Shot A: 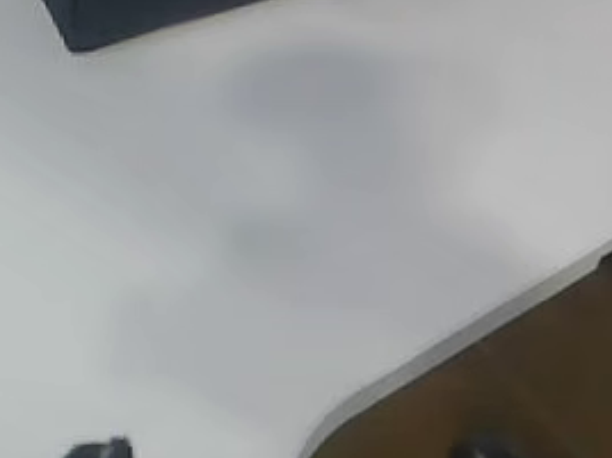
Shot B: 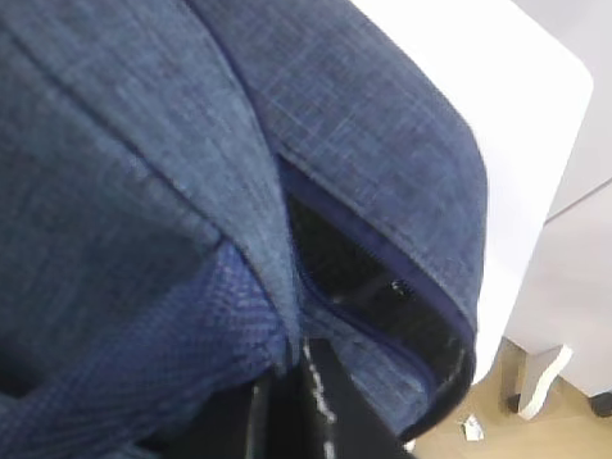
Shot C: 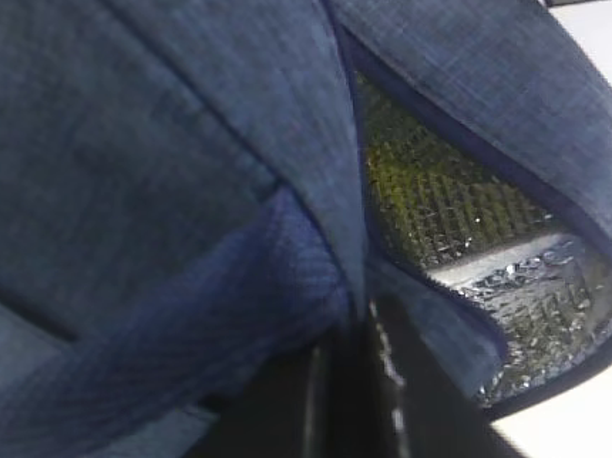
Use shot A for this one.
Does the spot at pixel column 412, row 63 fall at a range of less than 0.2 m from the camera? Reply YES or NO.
NO
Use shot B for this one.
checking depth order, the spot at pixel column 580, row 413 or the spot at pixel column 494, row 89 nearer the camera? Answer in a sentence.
When the spot at pixel column 580, row 413 and the spot at pixel column 494, row 89 are compared by distance to the camera, the closer is the spot at pixel column 494, row 89.
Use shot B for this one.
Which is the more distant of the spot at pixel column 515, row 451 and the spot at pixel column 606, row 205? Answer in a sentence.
Of the spot at pixel column 515, row 451 and the spot at pixel column 606, row 205, the camera is farther from the spot at pixel column 515, row 451.
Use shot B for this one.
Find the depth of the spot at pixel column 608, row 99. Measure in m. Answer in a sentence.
Measured from the camera, the spot at pixel column 608, row 99 is 0.917 m away.
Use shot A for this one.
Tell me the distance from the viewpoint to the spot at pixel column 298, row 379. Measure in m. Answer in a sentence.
Measured from the camera, the spot at pixel column 298, row 379 is 0.332 m away.
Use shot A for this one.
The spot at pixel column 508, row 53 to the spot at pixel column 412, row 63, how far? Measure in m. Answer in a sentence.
A string stretched from the spot at pixel column 508, row 53 to the spot at pixel column 412, row 63 would measure 0.036 m.
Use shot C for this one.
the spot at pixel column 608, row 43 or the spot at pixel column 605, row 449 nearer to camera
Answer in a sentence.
The spot at pixel column 608, row 43 and the spot at pixel column 605, row 449 differ in depth, and the closer of them is the spot at pixel column 605, row 449.
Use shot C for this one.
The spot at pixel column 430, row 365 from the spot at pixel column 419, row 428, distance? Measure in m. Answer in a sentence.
The distance separating the spot at pixel column 430, row 365 and the spot at pixel column 419, row 428 is roughly 0.018 m.
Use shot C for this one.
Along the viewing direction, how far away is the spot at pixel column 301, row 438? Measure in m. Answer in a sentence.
Measured from the camera, the spot at pixel column 301, row 438 is 0.083 m away.
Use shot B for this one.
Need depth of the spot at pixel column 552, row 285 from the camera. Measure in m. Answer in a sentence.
The camera is separated from the spot at pixel column 552, row 285 by 1.204 m.
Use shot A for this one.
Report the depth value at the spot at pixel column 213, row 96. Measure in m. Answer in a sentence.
The distance between the lens and the spot at pixel column 213, row 96 is 0.400 m.
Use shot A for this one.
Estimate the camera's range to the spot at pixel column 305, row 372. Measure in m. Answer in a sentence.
Seen from the camera, the spot at pixel column 305, row 372 lies at a depth of 0.334 m.
